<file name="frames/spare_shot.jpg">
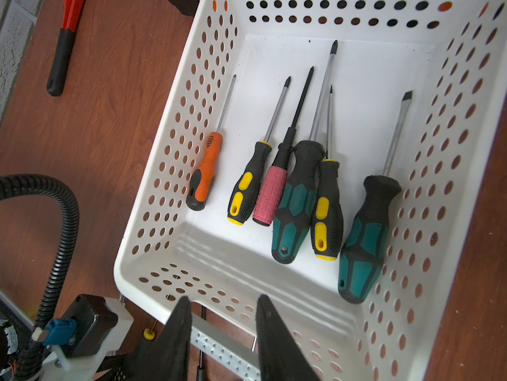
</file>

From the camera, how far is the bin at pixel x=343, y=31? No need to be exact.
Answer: 223 millimeters.
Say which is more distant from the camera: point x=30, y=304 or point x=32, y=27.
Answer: Point x=32, y=27.
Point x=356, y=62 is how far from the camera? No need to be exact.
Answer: 226 millimeters.
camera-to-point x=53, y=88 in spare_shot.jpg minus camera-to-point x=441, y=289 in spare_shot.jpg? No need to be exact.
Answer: 186 millimeters.
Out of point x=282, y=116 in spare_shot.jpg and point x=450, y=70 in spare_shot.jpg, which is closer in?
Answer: Point x=450, y=70 in spare_shot.jpg.
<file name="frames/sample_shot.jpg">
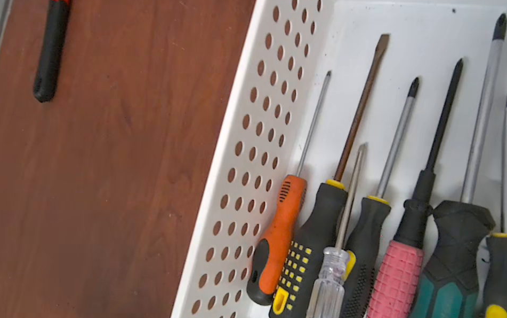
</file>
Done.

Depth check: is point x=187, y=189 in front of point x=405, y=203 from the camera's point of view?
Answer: Nope.
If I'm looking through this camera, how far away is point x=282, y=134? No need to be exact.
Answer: 247 millimeters.
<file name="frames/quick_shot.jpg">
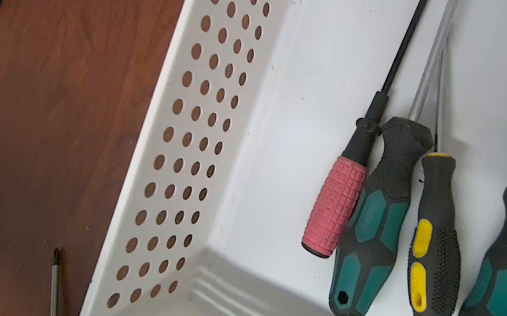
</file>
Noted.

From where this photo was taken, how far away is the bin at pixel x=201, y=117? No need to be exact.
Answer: 240 millimeters.
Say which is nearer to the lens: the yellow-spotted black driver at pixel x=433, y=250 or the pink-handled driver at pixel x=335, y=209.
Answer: The yellow-spotted black driver.
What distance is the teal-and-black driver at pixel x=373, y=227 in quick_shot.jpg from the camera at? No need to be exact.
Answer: 204 millimeters.
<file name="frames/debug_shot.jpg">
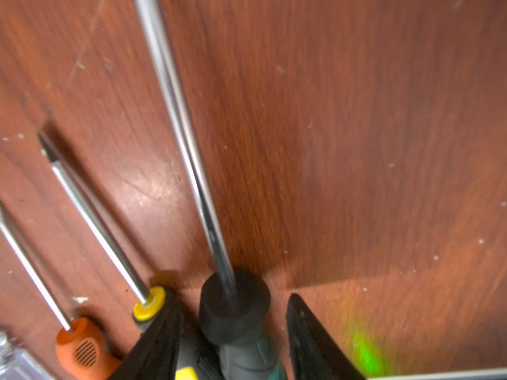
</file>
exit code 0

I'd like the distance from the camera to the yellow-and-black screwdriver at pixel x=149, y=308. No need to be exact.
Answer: 89 millimeters.
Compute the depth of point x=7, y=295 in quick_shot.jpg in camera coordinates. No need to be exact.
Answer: 374 millimeters.
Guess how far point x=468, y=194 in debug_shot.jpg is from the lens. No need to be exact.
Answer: 86 millimeters.
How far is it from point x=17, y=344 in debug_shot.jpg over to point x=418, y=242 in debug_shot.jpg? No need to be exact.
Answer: 221 millimeters.
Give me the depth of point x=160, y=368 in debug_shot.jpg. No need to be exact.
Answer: 69 millimeters.
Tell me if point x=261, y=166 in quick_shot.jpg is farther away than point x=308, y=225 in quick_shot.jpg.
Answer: Yep.
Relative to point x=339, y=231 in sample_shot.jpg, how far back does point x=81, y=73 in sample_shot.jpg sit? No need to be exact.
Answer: 178 millimeters.
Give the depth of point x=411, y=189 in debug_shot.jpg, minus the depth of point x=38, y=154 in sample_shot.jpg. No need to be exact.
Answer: -329 millimeters.
